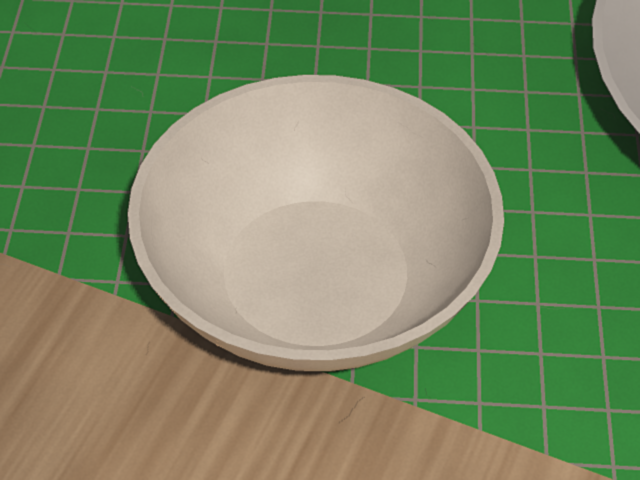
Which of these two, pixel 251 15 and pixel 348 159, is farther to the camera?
pixel 251 15

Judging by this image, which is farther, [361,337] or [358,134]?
[358,134]

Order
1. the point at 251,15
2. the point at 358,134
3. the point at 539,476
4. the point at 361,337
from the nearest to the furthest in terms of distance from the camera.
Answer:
the point at 539,476 < the point at 361,337 < the point at 358,134 < the point at 251,15

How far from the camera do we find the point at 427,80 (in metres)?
0.447

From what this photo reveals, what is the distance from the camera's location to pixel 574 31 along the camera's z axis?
0.463 m

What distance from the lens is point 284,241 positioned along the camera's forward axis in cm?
39.6

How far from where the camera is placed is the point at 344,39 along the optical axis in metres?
0.459

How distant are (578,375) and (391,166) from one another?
0.084 metres

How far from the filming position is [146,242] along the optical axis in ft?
1.187

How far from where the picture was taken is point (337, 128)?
0.404m

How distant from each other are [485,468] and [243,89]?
0.432 feet

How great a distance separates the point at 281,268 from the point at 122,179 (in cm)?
6.4

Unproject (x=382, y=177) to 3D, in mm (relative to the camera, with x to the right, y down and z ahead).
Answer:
(19, -19, 403)

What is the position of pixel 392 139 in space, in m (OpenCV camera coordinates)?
(0.022, -0.030, 0.399)

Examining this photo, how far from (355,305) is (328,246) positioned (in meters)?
0.023

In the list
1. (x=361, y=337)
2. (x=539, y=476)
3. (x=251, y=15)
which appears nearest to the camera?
(x=539, y=476)

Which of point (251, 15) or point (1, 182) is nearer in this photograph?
point (1, 182)

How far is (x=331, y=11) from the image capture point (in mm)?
469

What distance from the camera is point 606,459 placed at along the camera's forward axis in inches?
13.99

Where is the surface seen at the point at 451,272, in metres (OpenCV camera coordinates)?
(0.037, 0.009, 0.375)

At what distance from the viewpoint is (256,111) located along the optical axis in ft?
1.308

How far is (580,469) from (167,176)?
141mm

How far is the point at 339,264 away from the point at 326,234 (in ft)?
0.039
